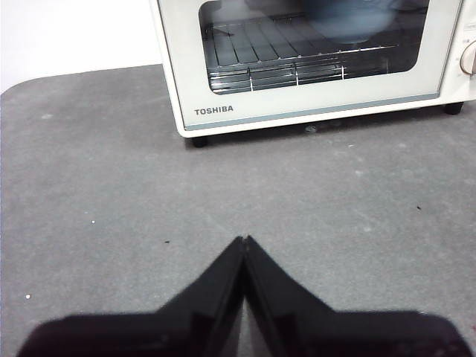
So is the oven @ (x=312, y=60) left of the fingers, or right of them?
right
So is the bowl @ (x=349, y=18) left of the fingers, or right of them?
right
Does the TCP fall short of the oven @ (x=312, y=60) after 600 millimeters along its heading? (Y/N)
N
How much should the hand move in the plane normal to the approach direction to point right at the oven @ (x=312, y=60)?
7.0 centimeters to the right; 6.3 centimeters up
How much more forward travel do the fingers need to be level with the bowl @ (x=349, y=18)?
25.9 centimeters
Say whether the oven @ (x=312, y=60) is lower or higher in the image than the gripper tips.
higher
